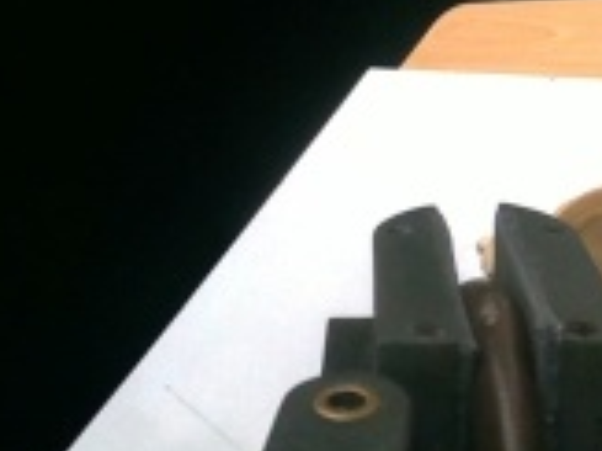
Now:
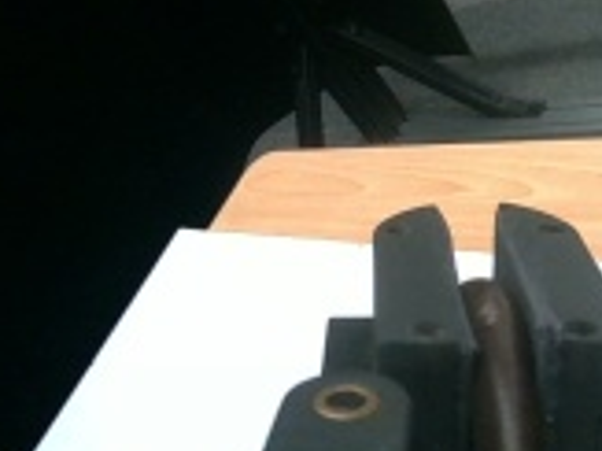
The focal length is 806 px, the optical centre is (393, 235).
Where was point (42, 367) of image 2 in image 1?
[215, 223]
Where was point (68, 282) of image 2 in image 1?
[244, 147]
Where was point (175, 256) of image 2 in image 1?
[362, 96]
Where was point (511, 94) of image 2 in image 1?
out of view
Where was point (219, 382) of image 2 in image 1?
[405, 196]
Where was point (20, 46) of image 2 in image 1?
out of view
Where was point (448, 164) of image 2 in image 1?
out of view
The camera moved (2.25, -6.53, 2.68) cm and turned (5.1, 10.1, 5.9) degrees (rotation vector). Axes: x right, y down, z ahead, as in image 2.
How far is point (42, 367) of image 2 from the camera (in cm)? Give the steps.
Same point in image 1: (215, 223)
Lens distortion: small
Without the rotation = (215, 223) rotated by (-5.1, -10.1, -5.9) degrees = (61, 323)
Parallax in y = 323 - 367 = -44 px
Pixels from centre = 323 - 235 = 88 px
Depth = (focal length * move down - pixels from centre * move ahead) / parallax = (806 * (-6.53) - 88 * 2.68) / (-44) = (-5263.18 - 235.84) / (-44) = -5499.02 / (-44) = 125.0 cm
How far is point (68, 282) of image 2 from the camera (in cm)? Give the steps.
Same point in image 1: (244, 147)
Lens distortion: small
Without the rotation = (244, 147) rotated by (-5.1, -10.1, -5.9) degrees = (87, 241)
Parallax in y = 241 - 282 = -41 px
Pixels from centre = 241 - 235 = 6 px
Depth = (focal length * move down - pixels from centre * move ahead) / parallax = (806 * (-6.53) - 6 * 2.68) / (-41) = (-5263.18 - 16.08) / (-41) = -5279.26 / (-41) = 128.8 cm
